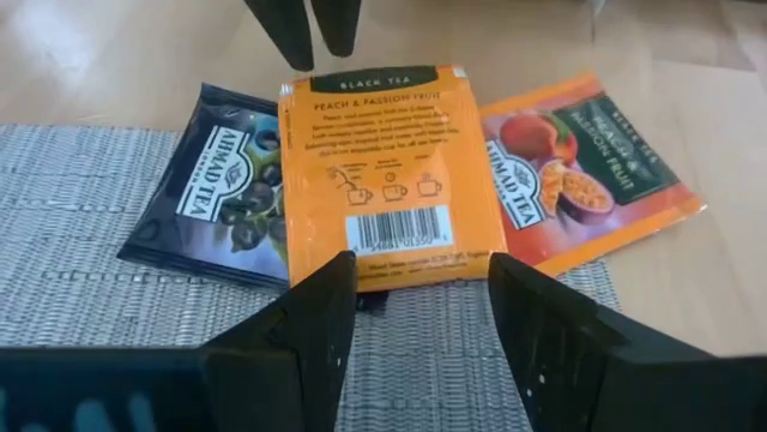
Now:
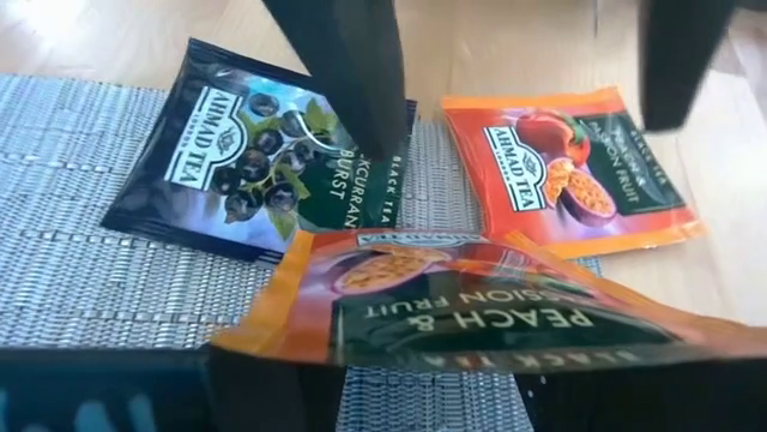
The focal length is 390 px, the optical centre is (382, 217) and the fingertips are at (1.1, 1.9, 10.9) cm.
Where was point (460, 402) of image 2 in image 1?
[468, 424]
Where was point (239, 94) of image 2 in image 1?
[246, 131]
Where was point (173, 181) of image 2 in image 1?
[184, 214]
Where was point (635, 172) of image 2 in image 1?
[625, 157]
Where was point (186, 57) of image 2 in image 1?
[199, 101]
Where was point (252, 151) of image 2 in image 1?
[257, 184]
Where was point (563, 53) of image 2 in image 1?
[560, 61]
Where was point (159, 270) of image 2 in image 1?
[170, 303]
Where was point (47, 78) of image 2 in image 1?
[65, 126]
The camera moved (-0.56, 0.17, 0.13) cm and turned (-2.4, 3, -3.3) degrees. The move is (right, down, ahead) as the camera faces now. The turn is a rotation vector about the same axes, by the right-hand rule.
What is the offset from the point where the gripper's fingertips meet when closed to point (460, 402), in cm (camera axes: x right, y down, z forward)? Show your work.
Same point in image 1: (468, 424)
Lens distortion: small
Without the rotation = (468, 424) rotated by (2.4, -3, 3.3) degrees = (434, 406)
Shift in x = 434 - 460 = -26 px
Pixels from centre = 434 - 382 = 52 px
Depth = (focal length · move right - pixels from centre · move ahead) / shift = (390 · (-0.56) - 52 · 0.13) / (-26) = (-218.4 - 6.76) / (-26) = -225.16 / (-26) = 8.7 cm
Right of the camera = (x - centre x) · depth / focal length = (460 - 382) · 8.7 / 390 = 1.7 cm
Down from the camera = (y - centre y) · depth / focal length = (402 - 217) · 8.7 / 390 = 4.1 cm
From the fingertips = (right, down, depth) - fingertips = (1.7, 4.1, 8.7) - (1.1, 1.9, 10.9) = (0.6, 2.2, -2.2) cm
Is that point where the fingertips would close? maybe
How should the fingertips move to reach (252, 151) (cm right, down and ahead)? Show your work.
Same point in image 1: (257, 184)
Lens distortion: small
Without the rotation = (257, 184) rotated by (2.4, -3, 3.3) degrees = (236, 159)
Shift in x = 236 - 252 = -16 px
Pixels from centre = 236 - 382 = -146 px
Depth = (focal length · move right - pixels from centre · move ahead) / shift = (390 · (-0.56) - (-146) · 0.13) / (-16) = (-218.4 - (-18.98)) / (-16) = -199.42 / (-16) = 12.5 cm
Right of the camera = (x - centre x) · depth / focal length = (252 - 382) · 12.5 / 390 = -4.2 cm
Down from the camera = (y - centre y) · depth / focal length = (151 - 217) · 12.5 / 390 = -2.1 cm
From the fingertips = (right, down, depth) - fingertips = (-4.2, -2.1, 12.5) - (1.1, 1.9, 10.9) = (-5.3, -4.0, 1.6) cm
Is that point where the fingertips would close? no
